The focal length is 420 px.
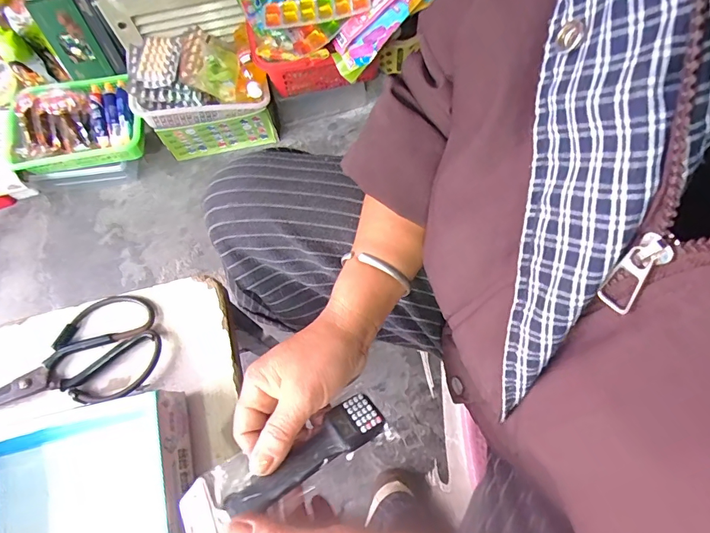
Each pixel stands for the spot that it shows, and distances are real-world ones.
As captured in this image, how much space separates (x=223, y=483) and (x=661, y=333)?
0.874ft

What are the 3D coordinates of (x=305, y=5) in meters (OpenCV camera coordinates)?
(-0.094, -0.498, 0.804)

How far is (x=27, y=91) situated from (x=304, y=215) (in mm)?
827

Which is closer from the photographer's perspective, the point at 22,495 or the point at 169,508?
the point at 169,508

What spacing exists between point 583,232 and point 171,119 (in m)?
0.867

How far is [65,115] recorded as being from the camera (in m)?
0.835

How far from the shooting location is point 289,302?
1.452ft

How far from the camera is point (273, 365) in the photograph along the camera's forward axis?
0.295 m

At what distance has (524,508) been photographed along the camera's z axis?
13.42 inches

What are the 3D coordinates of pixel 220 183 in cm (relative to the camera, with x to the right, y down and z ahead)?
(-12.8, -7.9, 40.2)

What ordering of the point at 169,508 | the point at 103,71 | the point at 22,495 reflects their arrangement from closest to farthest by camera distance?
1. the point at 169,508
2. the point at 22,495
3. the point at 103,71

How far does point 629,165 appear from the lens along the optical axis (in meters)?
0.136

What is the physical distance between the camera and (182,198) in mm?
967

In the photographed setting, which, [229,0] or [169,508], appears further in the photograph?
[229,0]

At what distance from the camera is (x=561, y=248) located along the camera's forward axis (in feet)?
0.533

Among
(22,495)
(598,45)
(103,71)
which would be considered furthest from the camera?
(103,71)

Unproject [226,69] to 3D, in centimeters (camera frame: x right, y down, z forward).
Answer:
(-26.4, -40.4, 86.4)

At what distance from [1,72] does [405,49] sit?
85.4 cm

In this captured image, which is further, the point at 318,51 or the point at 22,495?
the point at 318,51

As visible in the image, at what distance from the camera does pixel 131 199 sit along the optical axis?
94.6 cm

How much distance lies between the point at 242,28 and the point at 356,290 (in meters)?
0.830

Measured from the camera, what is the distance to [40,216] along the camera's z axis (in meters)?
0.932

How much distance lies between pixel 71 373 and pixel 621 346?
1.414ft
